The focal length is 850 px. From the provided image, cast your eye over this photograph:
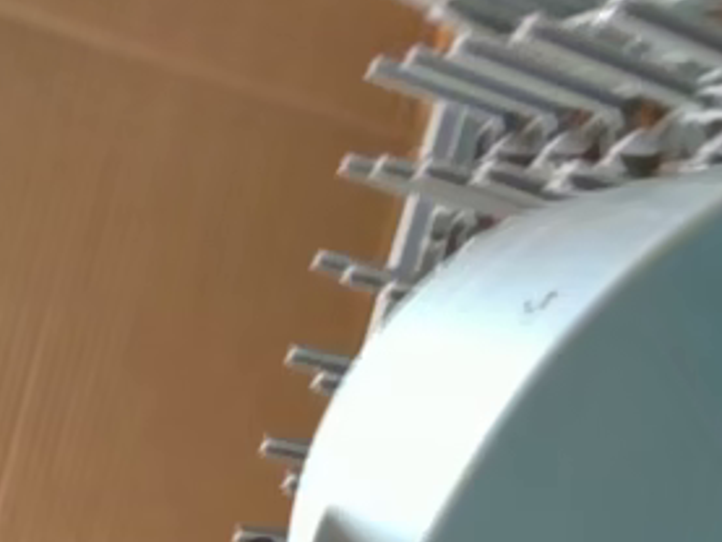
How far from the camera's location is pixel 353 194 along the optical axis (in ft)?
1.98

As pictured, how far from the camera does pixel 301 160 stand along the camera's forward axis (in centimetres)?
58.8

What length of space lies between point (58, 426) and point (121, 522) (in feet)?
0.28

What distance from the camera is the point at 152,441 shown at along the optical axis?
0.58 m

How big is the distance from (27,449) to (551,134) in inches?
15.52

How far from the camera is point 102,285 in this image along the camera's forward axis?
55.7cm

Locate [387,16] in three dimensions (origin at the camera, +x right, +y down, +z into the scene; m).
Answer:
(0.017, -0.176, 0.593)

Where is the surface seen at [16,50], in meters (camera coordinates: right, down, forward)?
(-0.216, -0.138, 0.519)

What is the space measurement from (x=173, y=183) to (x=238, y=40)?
10.5cm

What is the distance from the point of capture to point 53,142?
53.4 cm

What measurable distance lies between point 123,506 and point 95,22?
32.8cm

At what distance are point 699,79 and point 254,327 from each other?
1.178 ft

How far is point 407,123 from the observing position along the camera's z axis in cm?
60.8

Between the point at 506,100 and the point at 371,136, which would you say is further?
the point at 371,136

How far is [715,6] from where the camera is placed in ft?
1.06

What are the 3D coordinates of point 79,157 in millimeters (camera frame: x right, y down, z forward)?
(-183, -73, 541)

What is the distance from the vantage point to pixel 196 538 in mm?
604

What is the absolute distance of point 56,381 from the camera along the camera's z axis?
0.56 m

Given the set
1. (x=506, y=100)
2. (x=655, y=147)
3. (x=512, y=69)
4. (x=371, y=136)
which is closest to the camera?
(x=655, y=147)

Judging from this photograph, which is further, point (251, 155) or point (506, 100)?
point (251, 155)

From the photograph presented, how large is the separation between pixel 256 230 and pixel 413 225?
0.411 feet

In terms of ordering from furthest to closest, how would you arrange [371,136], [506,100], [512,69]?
[371,136] → [506,100] → [512,69]

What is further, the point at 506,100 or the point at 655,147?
the point at 506,100
